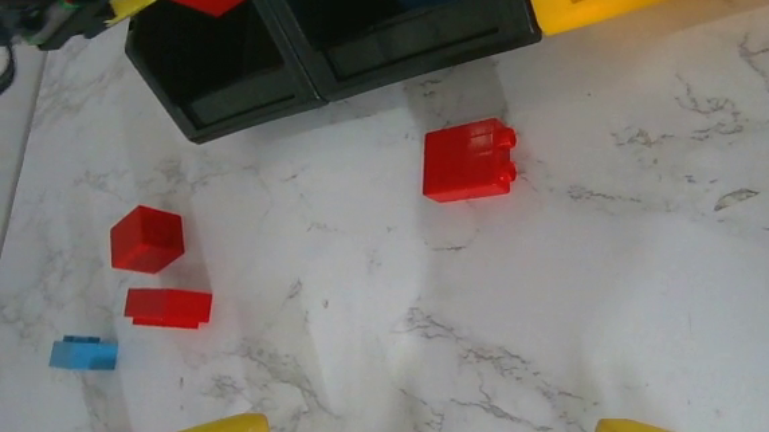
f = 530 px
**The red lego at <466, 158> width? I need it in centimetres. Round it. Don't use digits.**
Four centimetres

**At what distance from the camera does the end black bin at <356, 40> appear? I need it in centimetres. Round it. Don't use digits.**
Twenty-five centimetres

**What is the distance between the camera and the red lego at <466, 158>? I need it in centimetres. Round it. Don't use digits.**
Twenty-four centimetres

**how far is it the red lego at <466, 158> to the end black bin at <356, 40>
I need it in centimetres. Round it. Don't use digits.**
Eight centimetres

